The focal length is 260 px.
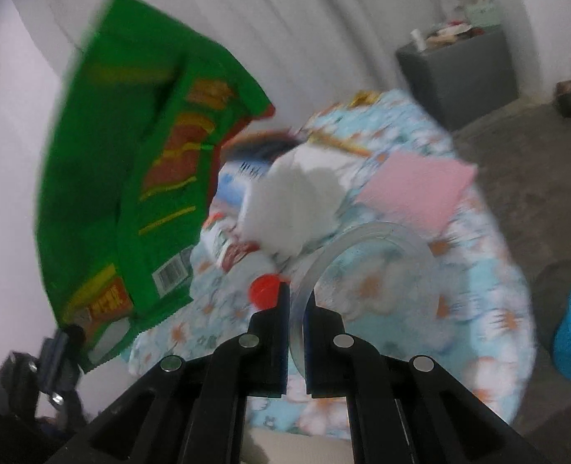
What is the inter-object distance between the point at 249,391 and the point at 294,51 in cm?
130.0

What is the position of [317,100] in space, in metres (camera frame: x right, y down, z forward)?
(0.157, -0.662, 1.158)

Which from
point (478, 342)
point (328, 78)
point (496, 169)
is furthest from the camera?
point (328, 78)

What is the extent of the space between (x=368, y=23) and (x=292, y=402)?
135.8 cm

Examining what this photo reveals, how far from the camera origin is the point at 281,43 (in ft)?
3.169

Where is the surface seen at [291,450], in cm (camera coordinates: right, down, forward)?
(0.2, 17.4, 14.6)

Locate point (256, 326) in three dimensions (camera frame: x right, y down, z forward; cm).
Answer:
(-1.1, 3.5, 8.9)

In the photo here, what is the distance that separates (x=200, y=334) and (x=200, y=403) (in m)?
0.272

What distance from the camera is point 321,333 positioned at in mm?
85

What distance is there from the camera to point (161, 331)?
0.363 metres

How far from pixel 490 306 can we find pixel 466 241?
0.061 m

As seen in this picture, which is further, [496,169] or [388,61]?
[388,61]

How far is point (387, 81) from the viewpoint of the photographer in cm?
106.4

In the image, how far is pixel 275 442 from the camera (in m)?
0.158

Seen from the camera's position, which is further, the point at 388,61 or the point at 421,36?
the point at 388,61

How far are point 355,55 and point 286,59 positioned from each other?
13.11 inches

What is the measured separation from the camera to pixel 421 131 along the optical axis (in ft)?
0.987

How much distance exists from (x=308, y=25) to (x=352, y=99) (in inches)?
30.13

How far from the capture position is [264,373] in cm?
6.8

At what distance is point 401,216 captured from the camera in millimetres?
231

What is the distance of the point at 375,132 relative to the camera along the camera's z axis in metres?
0.365

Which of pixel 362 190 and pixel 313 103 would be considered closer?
pixel 362 190

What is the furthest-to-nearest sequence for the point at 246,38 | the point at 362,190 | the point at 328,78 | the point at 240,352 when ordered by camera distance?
the point at 328,78 > the point at 246,38 > the point at 362,190 > the point at 240,352
